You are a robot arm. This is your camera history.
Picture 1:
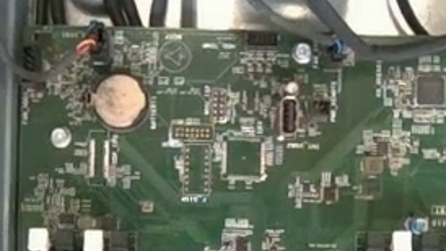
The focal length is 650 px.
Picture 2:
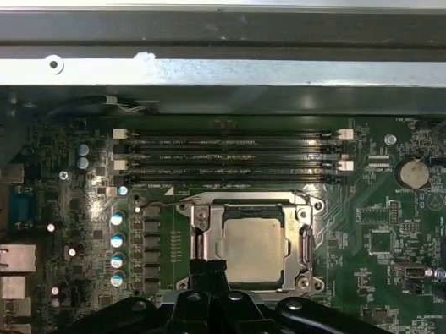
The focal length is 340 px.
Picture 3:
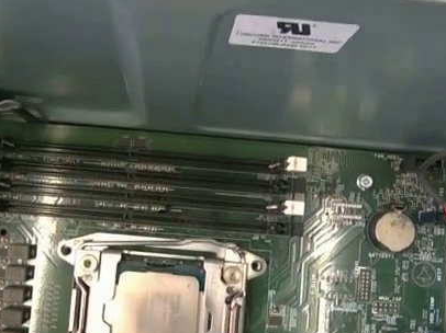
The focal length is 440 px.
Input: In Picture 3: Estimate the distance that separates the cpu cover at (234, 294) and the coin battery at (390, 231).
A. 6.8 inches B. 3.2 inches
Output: B
